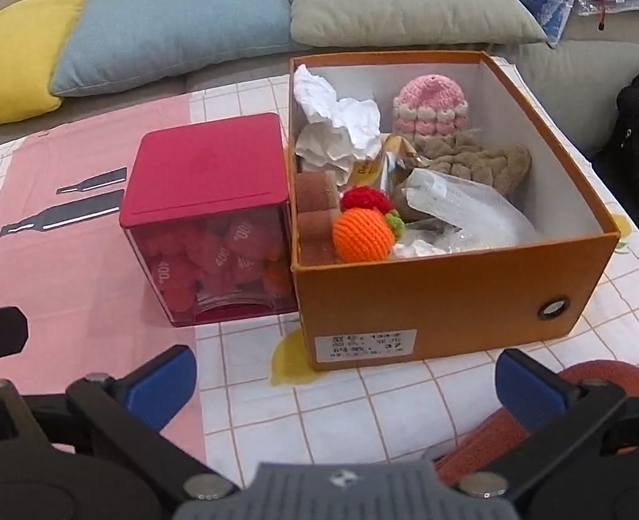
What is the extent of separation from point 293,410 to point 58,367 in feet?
0.686

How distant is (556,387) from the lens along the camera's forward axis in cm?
9.2

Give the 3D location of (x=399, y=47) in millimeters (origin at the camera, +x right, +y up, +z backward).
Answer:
(131, 353, -717)

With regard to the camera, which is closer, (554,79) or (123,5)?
(123,5)

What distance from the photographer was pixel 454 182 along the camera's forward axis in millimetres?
335

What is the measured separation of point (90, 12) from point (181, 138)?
1.937 ft

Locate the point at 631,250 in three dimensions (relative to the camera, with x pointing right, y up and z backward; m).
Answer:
(0.304, 0.006, -0.385)

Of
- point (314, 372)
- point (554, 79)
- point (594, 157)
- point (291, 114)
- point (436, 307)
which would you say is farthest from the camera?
point (594, 157)

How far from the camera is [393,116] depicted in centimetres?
50.5

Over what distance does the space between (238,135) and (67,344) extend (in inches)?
9.20

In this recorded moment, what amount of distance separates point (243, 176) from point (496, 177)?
21.5 cm

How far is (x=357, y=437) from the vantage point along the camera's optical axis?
299 millimetres

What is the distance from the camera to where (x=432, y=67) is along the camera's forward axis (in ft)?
1.514

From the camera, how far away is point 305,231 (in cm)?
33.2

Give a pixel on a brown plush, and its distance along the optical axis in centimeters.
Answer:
[480, 160], 39.5 centimeters

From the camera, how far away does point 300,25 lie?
663 millimetres

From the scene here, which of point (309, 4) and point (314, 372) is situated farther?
point (309, 4)

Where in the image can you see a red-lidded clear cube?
[211, 207]

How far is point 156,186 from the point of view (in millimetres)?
315

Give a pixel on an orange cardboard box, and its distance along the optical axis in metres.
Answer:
[455,300], 0.287 metres

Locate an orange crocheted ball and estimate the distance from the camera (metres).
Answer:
[362, 237], 0.301 metres

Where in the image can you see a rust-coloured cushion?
[604,375]
